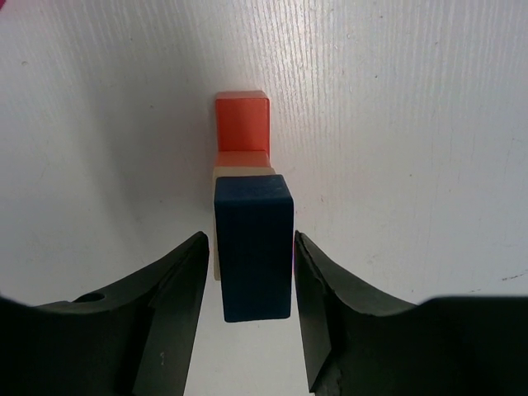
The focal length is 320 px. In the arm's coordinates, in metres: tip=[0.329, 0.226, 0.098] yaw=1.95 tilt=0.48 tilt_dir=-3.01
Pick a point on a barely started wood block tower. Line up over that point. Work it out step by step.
Barely started wood block tower: pixel (253, 202)
Going straight down, the gripper lands at: (250, 238)
Gap right in the image ≈ 0.000 m
Gap up in the image ≈ 0.026 m
Image right, in the arm's axes = (cos(yaw), sin(yaw)) = (cos(1.95), sin(1.95)) = (-0.370, 0.929)
Image up, in the arm's axes = (-sin(yaw), cos(yaw)) = (-0.929, -0.370)
Move = gap right × image right + gap up × image up = 0.000 × (-0.370, 0.929) + 0.026 × (-0.929, -0.370) = (-0.024, -0.010) m
New position = tip + move = (0.329, 0.226) + (-0.024, -0.010) = (0.305, 0.216) m
Length of the move = √((-0.024)² + (-0.010)²) = 0.026 m
Already lined up (within 0.02 m)? 0.026 ≥ 0.02, so no
